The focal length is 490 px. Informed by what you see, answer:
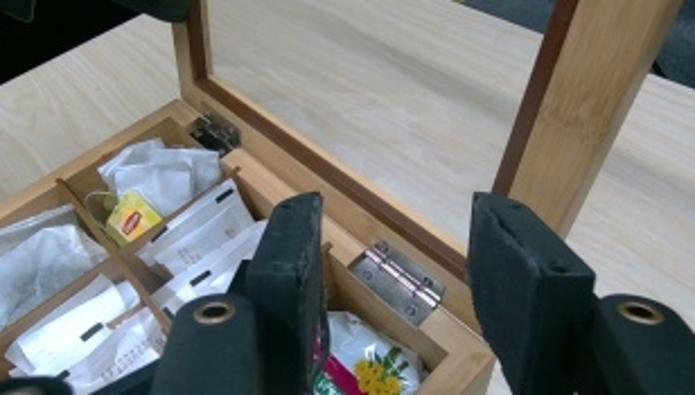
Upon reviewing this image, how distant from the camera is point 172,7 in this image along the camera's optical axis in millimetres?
236

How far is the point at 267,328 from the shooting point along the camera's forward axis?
73mm

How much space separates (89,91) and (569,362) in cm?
47.4

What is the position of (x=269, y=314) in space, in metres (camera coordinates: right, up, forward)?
(-0.011, -0.017, 0.073)

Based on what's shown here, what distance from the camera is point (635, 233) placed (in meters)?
0.283

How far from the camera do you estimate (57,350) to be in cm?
20.7

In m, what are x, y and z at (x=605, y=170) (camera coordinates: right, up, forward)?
(0.168, 0.018, 0.315)

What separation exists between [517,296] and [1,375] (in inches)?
8.91

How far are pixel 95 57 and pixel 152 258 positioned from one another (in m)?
0.340

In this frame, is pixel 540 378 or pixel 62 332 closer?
pixel 540 378

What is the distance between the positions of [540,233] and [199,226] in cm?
18.8

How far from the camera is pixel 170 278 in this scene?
23.8cm

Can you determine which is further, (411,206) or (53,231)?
(53,231)

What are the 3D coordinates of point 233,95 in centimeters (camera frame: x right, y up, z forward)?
(-6.0, 5.4, 26.0)

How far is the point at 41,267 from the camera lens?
0.757 feet

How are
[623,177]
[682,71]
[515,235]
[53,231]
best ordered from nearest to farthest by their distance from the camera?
1. [515,235]
2. [53,231]
3. [623,177]
4. [682,71]

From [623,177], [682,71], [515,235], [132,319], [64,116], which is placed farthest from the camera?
[682,71]

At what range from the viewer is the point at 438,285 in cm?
18.7

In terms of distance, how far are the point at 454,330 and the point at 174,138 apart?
19.5 centimetres

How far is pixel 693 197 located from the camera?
0.294 metres

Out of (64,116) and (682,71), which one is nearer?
(64,116)

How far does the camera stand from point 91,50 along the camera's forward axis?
1.616ft

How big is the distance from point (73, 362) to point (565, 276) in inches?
8.17
